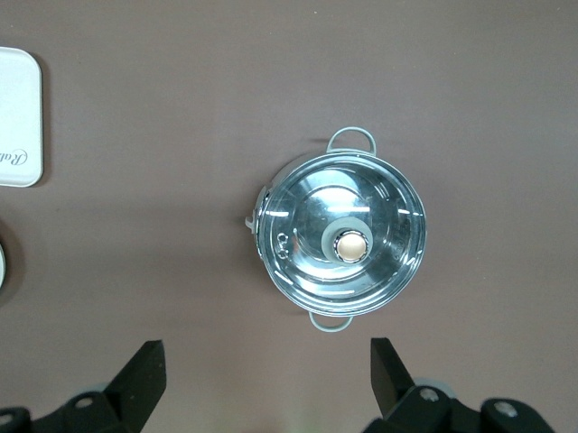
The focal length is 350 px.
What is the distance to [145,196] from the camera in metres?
0.608

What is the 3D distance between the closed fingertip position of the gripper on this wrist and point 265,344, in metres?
0.528

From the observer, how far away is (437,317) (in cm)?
65.8

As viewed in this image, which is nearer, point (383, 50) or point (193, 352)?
point (383, 50)

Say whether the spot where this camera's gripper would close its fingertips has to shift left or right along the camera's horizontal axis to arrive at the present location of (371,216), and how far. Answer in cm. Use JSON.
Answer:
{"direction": "right", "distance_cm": 13.3}

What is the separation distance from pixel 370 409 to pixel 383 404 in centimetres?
64.8

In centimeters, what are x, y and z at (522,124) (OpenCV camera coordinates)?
(40.7, -16.4, 61.0)

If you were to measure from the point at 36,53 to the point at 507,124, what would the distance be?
0.801 metres

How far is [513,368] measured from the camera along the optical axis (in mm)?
675

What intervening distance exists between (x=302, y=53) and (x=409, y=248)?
0.361 m

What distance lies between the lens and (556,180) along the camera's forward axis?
2.060 ft

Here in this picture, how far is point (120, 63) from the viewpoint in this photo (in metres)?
0.570

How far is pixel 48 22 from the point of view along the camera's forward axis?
556 millimetres

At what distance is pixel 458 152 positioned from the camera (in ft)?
2.013

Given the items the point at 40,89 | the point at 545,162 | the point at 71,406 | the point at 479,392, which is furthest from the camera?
the point at 479,392

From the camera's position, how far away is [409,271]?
1.763ft

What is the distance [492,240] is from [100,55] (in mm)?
753

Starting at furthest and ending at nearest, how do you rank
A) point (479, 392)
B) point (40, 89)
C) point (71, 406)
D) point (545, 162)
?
point (479, 392)
point (545, 162)
point (40, 89)
point (71, 406)

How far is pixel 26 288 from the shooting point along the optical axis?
626 millimetres

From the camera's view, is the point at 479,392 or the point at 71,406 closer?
the point at 71,406

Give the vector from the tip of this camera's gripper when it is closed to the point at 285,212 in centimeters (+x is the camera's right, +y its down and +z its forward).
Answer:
(0.3, -6.8, 34.7)

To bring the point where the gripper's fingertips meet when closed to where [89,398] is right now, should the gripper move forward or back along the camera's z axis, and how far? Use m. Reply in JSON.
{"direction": "back", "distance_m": 0.058}

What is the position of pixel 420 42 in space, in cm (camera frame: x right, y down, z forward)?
(21.6, -29.4, 58.1)

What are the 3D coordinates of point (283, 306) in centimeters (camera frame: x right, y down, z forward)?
(-1.5, 16.4, 65.0)

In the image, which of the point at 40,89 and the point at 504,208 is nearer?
the point at 40,89

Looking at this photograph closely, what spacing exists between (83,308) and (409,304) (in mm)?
603

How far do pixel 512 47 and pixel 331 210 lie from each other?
430 mm
